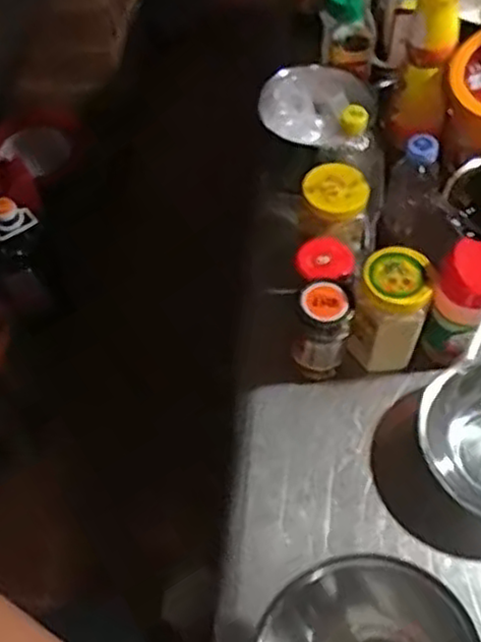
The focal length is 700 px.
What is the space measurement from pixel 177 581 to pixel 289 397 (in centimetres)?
63.1

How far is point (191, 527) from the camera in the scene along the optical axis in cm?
132.3

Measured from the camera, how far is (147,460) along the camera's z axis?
1.342m

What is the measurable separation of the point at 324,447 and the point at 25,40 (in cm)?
104.4

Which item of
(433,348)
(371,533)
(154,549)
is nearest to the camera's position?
(371,533)

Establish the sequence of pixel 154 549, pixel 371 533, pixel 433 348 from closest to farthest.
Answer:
pixel 371 533, pixel 433 348, pixel 154 549

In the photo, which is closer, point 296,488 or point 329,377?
point 296,488

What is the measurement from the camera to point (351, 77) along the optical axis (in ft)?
3.319

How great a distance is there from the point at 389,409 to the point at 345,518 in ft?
0.456

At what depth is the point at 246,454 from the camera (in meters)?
0.793

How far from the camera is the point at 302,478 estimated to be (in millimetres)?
786

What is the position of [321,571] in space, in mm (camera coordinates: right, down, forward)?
(72, 226, 640)

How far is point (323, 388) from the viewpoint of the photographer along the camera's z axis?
84.0 centimetres

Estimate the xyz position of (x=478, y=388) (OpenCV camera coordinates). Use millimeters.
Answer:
(252, 71, 763)

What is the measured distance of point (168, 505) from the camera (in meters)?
1.331

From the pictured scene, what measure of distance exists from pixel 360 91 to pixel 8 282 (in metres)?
0.925

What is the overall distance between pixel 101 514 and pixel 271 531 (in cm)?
65.5

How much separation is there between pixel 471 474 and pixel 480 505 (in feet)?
0.121

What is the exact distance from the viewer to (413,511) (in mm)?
758

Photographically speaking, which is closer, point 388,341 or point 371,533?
point 371,533

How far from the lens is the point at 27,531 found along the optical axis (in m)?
1.297

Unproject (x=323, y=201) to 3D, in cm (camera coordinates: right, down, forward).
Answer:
(9.5, -13.6, 80.6)
